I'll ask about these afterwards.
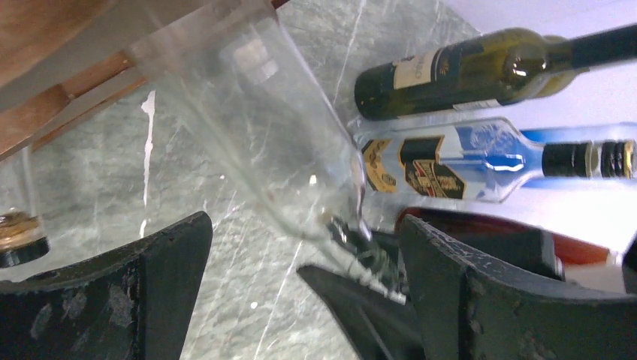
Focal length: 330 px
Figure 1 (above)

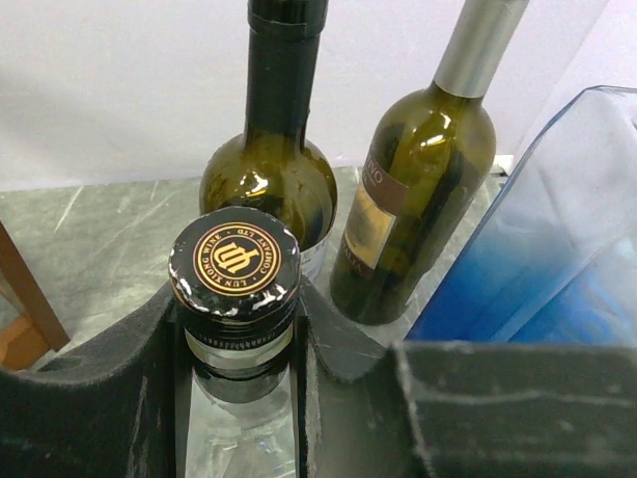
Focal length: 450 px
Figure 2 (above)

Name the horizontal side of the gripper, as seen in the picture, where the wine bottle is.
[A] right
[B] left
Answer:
A
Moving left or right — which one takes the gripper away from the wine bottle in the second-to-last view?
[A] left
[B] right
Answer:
A
